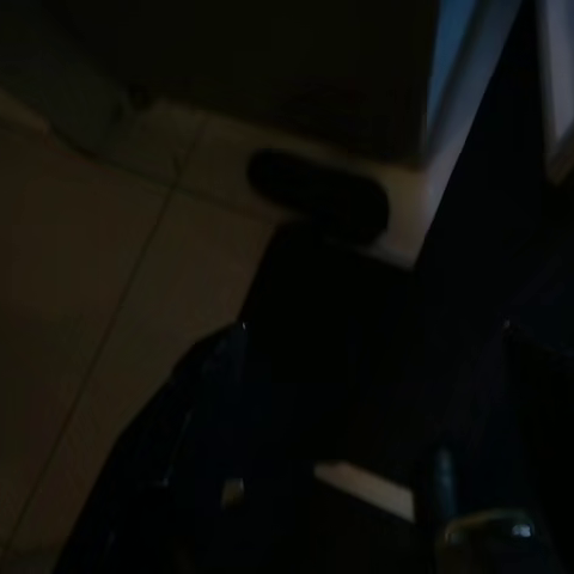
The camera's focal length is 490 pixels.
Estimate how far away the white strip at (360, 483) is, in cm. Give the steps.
Actual size ≈ 13.6 cm
Edge pixels: (317, 464), (413, 507)
Apparent size = sqrt((413 - 317)^2 + (507 - 464)^2) = 105 px
Depth = focal length * actual size / apparent size = 490 * 13.6 / 105 = 63.5 cm
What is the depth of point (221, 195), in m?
0.73
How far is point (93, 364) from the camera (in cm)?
73.2
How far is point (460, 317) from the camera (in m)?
0.66
